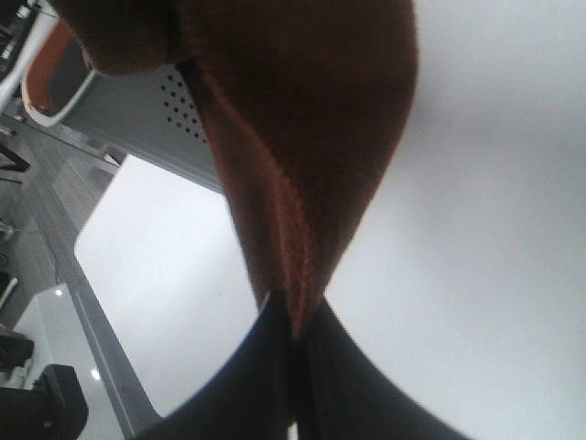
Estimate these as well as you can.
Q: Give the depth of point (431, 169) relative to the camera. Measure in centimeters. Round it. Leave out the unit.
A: 31
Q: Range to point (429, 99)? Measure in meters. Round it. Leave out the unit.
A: 0.33
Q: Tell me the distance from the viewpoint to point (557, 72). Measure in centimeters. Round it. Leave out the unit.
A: 28
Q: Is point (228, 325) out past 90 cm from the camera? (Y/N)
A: N
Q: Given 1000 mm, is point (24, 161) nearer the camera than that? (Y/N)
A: N
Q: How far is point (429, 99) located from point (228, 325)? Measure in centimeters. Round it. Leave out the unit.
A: 24
